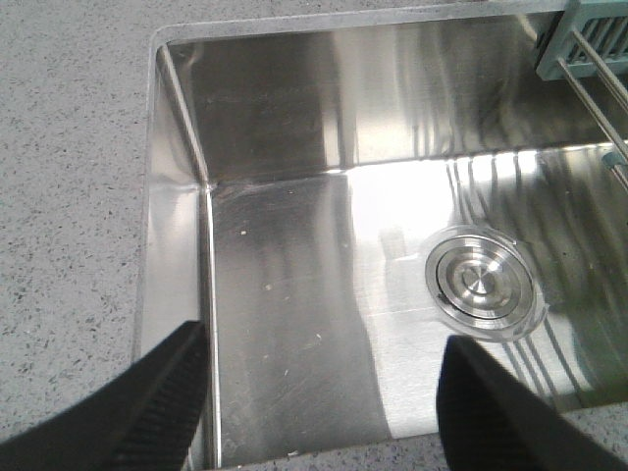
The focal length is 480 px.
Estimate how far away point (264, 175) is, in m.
0.555
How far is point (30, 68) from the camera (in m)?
0.367
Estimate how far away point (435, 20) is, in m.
0.435
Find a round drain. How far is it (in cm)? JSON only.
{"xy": [481, 282], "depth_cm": 50.5}
